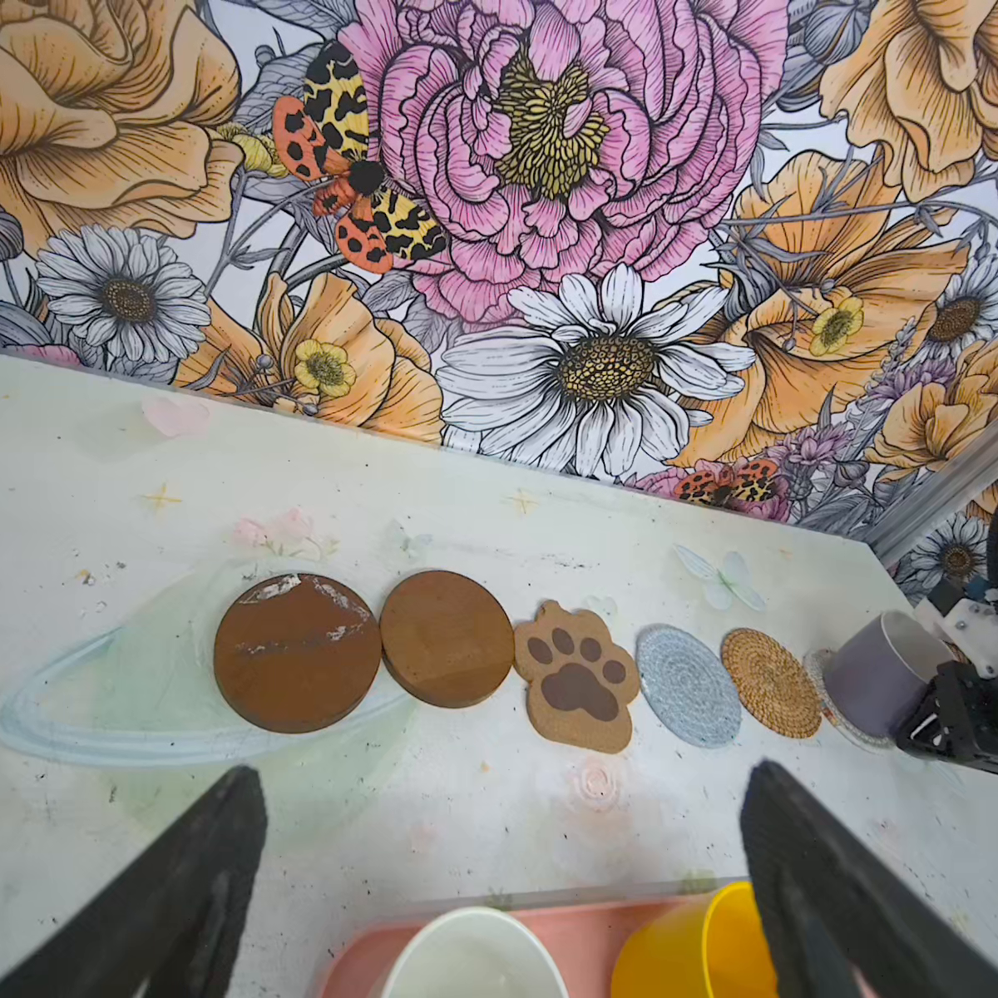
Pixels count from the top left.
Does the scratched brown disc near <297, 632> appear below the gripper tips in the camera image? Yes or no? no
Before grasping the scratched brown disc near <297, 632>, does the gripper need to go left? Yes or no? yes
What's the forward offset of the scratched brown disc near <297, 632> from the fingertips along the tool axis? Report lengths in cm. 24.6
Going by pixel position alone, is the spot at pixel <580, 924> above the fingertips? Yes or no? no
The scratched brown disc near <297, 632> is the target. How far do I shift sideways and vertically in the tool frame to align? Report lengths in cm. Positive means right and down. -14.2, 17.5
